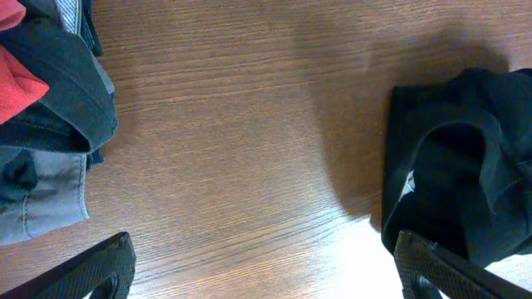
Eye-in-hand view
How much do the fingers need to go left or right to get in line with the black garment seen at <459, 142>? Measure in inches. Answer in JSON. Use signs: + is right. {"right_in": 7.1}
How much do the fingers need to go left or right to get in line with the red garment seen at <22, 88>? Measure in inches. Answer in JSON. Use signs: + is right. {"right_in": -4.8}
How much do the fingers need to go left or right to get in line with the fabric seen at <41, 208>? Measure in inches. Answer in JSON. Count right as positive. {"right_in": -5.9}
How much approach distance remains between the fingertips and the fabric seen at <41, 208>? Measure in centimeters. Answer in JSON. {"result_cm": 7.2}
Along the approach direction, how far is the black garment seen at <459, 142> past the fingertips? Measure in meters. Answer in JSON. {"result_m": 0.159}
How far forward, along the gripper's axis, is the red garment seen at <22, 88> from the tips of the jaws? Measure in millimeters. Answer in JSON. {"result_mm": 64}
